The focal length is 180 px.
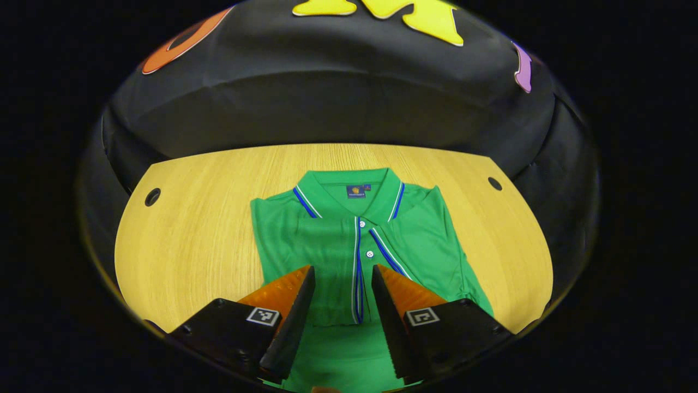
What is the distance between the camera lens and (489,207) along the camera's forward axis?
0.881 feet

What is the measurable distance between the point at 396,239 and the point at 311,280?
12.0 centimetres

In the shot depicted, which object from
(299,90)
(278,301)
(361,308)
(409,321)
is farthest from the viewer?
(299,90)

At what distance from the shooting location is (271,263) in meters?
0.181

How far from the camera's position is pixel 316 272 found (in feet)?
0.585

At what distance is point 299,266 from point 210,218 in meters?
0.164

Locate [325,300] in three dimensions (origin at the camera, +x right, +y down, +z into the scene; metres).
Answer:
(-0.024, 0.120, 0.156)

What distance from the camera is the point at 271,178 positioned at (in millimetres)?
272

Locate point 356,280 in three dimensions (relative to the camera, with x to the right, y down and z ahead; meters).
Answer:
(0.010, 0.100, 0.175)

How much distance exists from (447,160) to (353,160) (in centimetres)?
23.4

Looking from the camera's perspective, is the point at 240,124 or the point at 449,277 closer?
the point at 449,277

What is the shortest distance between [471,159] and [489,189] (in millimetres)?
130

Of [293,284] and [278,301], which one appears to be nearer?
[278,301]

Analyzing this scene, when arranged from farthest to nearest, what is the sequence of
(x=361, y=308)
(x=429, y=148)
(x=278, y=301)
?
(x=429, y=148) → (x=361, y=308) → (x=278, y=301)

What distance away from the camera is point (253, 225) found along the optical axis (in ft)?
0.686

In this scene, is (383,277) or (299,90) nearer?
(383,277)

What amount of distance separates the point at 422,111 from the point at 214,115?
0.435 meters

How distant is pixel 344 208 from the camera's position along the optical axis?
0.239m

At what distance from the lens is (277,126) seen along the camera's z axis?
297 millimetres

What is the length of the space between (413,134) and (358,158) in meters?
0.150

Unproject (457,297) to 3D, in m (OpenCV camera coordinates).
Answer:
(0.133, 0.134, 0.150)

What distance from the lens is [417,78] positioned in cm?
23.5

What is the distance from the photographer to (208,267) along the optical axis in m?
0.153
